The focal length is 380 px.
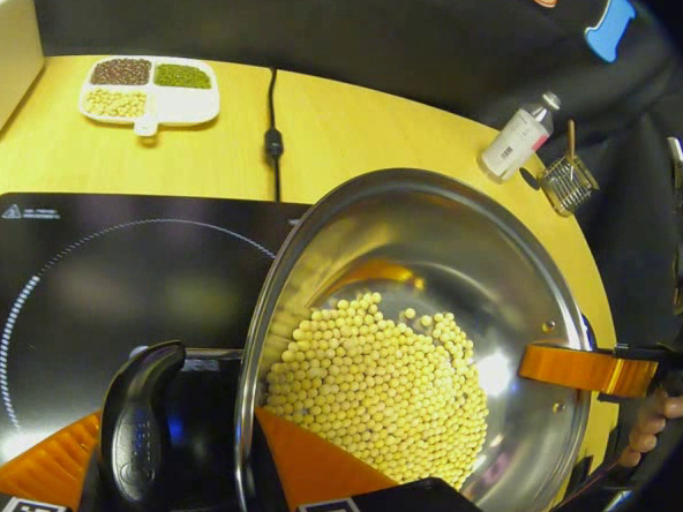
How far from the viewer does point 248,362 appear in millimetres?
114

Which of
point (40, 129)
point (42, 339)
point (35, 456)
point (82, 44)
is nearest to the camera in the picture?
point (35, 456)

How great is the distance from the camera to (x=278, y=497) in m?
0.077

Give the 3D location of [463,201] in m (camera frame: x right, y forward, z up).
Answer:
(0.080, 0.225, 0.037)

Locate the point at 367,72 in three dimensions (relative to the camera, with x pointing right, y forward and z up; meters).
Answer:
(0.066, 0.496, 0.302)

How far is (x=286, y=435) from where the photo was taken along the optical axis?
0.113 meters

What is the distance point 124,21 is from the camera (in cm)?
31.1

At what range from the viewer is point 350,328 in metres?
0.220

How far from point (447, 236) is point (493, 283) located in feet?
0.193

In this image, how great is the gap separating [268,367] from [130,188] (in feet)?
0.671

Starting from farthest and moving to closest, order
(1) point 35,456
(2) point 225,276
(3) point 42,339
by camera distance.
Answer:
(2) point 225,276
(3) point 42,339
(1) point 35,456

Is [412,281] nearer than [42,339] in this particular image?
No

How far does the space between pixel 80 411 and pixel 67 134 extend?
11.28 inches

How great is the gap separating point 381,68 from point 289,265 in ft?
1.578

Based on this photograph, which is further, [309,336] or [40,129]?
[40,129]

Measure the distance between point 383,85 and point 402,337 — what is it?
455 millimetres

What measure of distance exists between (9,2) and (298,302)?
1.271 feet

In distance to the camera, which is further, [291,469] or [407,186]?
[407,186]

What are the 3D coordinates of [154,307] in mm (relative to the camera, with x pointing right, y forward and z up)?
(-101, 182, -33)

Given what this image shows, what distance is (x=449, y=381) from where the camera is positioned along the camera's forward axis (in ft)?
0.774

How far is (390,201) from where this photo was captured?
0.663 ft

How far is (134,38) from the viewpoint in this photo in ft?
1.114

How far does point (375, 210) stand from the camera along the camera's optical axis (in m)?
0.199
